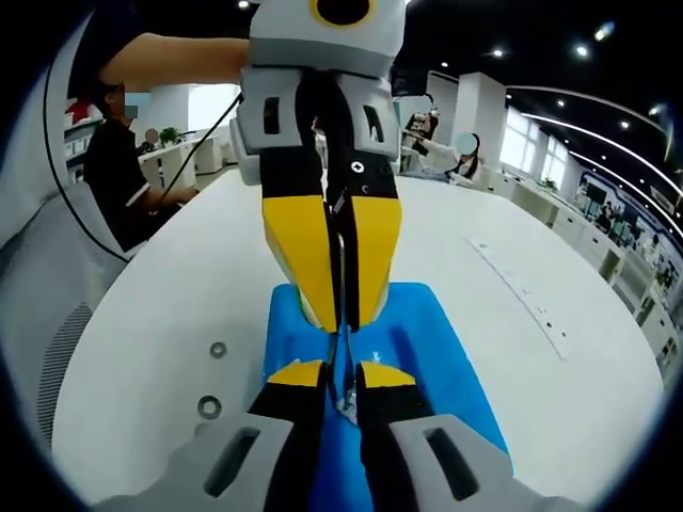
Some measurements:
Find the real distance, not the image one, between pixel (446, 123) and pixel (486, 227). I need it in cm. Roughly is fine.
460 cm.
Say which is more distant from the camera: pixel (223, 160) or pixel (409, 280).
Pixel (223, 160).
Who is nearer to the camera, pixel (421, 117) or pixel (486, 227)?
Pixel (486, 227).
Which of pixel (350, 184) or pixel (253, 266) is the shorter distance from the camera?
Pixel (350, 184).
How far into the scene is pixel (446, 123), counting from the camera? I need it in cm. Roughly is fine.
366 cm.
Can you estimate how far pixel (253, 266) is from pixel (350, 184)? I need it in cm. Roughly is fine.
21 cm.
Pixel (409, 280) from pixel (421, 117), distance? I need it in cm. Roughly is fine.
260 cm.
